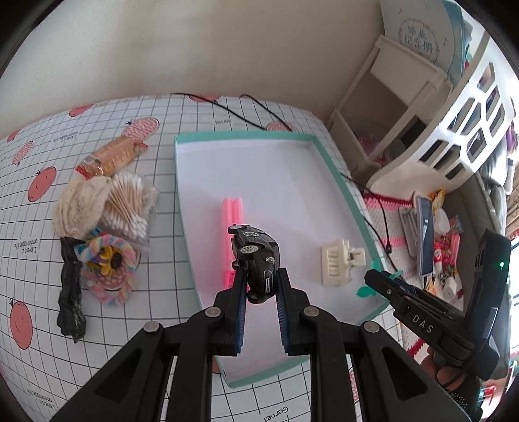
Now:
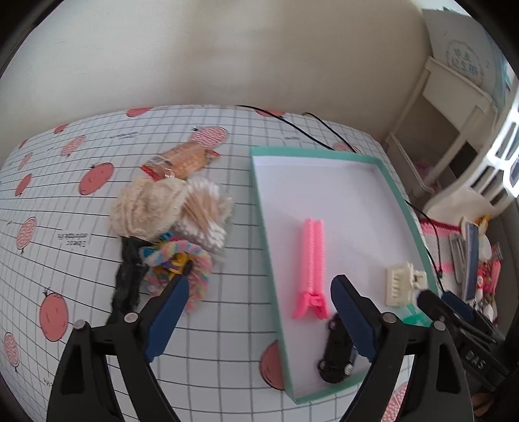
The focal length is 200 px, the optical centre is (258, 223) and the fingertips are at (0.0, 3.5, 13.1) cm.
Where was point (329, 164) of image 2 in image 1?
[259, 145]
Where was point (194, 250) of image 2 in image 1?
[117, 243]
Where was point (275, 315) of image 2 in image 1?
[197, 299]
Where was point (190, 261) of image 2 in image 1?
[118, 254]
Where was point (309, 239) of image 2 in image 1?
[227, 219]
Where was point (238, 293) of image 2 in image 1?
[166, 280]
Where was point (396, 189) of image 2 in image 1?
[333, 165]
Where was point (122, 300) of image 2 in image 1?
[66, 298]
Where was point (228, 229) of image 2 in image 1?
[152, 218]
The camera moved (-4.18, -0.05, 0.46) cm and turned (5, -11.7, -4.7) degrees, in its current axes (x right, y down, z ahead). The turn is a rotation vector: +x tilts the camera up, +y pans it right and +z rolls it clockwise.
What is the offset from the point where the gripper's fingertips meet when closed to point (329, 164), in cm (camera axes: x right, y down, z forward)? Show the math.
In image 1: (259, 145)
Lens distortion: too large to triangulate
Depth by eye ≈ 28.8 cm
Right of the camera ≈ 11.2 cm
Down from the camera ≈ -9.1 cm
Offset = (right, down, depth) - fingertips = (11.2, -9.1, 28.8) - (0.0, 3.5, 13.1) = (11.2, -12.6, 15.7) cm
Between the fingers? no
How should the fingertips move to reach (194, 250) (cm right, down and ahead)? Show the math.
In image 1: (117, 243)
Lens distortion: too large to triangulate
Depth by eye ≈ 16.2 cm
Right of the camera ≈ -5.4 cm
Down from the camera ≈ 2.4 cm
Offset = (right, down, depth) - fingertips = (-5.4, 2.4, 16.2) - (0.0, 3.5, 13.1) = (-5.4, -1.1, 3.1) cm
Between the fingers? no
